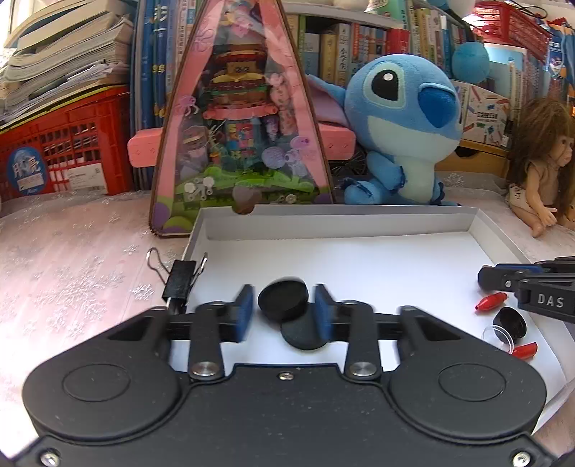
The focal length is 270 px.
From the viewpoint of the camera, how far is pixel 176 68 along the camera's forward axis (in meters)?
0.249

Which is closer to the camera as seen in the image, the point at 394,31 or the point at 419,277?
the point at 419,277

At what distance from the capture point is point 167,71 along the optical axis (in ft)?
0.816

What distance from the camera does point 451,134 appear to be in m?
0.227

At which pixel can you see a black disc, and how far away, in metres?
(283, 300), 0.169 metres

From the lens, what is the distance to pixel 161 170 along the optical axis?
21.1 centimetres

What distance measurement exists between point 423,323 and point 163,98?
0.323 meters

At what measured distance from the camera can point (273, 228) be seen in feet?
0.779

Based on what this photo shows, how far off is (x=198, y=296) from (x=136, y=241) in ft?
0.325

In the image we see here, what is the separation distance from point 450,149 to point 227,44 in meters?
0.241

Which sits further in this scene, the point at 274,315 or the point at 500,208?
the point at 500,208

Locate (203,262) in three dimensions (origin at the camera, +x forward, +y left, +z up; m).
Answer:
(0.188, 0.060, -0.026)

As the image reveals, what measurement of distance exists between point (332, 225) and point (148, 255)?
6.49 inches

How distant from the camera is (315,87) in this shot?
27.1cm

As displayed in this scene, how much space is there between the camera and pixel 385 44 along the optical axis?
11.47 inches

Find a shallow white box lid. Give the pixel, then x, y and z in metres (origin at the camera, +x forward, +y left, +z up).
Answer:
(359, 223), at (0.243, -0.068, 0.003)

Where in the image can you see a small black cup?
(510, 323)

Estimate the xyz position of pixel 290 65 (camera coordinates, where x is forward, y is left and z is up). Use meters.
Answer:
(0.178, -0.003, 0.123)

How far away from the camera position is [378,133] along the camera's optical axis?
0.238 meters

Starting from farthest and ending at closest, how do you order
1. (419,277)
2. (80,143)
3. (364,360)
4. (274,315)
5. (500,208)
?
1. (500,208)
2. (80,143)
3. (419,277)
4. (274,315)
5. (364,360)

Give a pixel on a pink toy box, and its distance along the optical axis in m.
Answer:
(237, 119), 0.214 m
